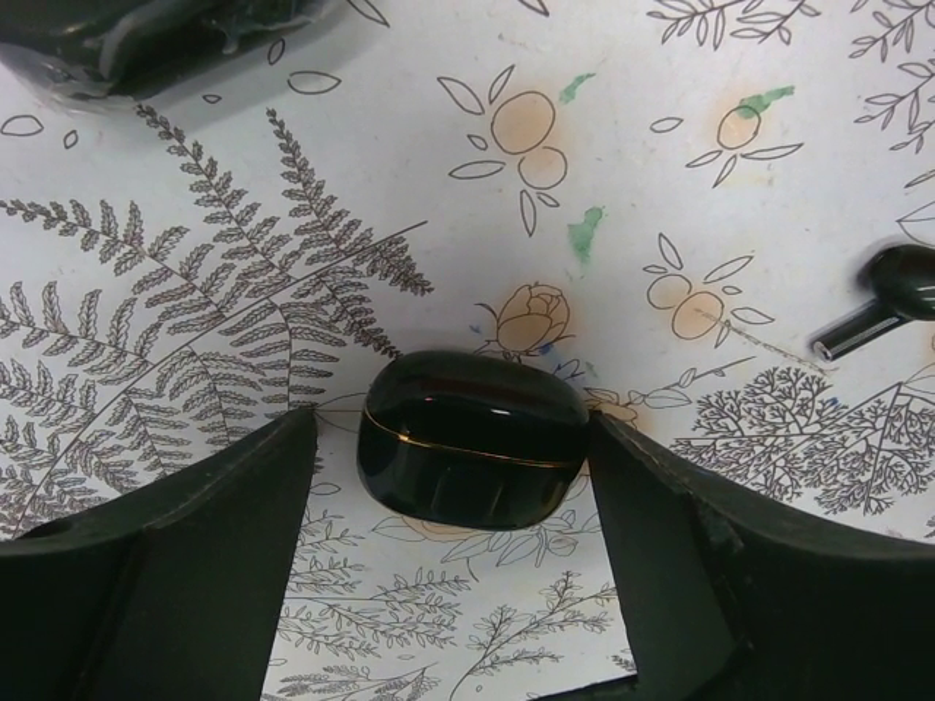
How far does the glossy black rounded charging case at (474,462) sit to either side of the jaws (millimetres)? right: 5
